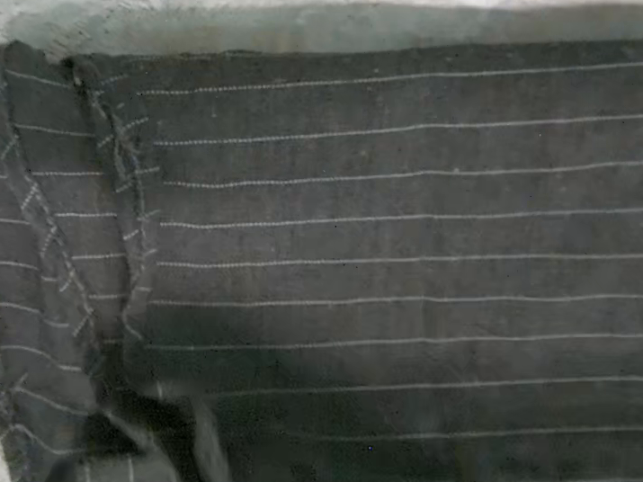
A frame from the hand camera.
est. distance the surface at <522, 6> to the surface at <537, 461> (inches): 4.7
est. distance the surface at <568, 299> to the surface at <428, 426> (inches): 2.0
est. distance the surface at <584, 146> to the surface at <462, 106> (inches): 1.3
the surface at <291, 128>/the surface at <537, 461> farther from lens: surface at <537, 461>
